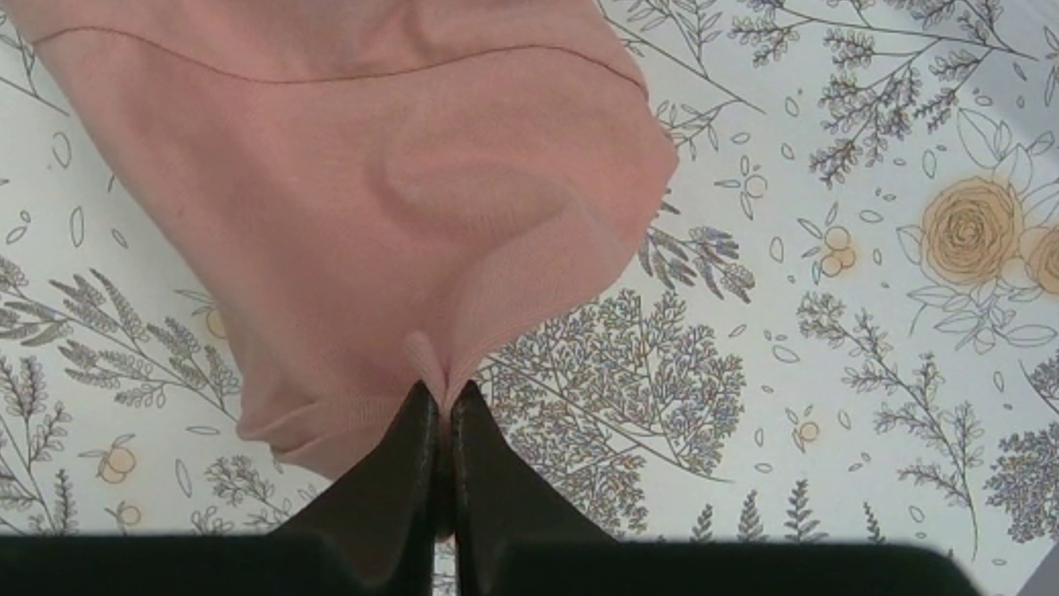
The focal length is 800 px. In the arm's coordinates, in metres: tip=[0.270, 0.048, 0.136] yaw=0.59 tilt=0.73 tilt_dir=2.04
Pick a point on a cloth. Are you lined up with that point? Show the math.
Cloth: pixel (311, 15)
Going straight down, the gripper lands at: (426, 338)
Gap right in the picture ≈ -0.030 m
Gap up in the picture ≈ 0.085 m
Picture right, in the arm's axes = (cos(yaw), sin(yaw)) = (cos(0.59), sin(0.59)) = (0.831, 0.556)
Picture up, in the arm's axes = (-sin(yaw), cos(yaw)) = (-0.556, 0.831)
Move = gap right * picture right + gap up * picture up = -0.030 * (0.831, 0.556) + 0.085 * (-0.556, 0.831) = (-0.072, 0.054) m
New position = tip + move = (0.270, 0.048) + (-0.072, 0.054) = (0.198, 0.102) m
Length of the move = sqrt((-0.072)^2 + 0.054^2) = 0.090 m
Lined up (within 0.02 m)? 0.090 >= 0.02, so no
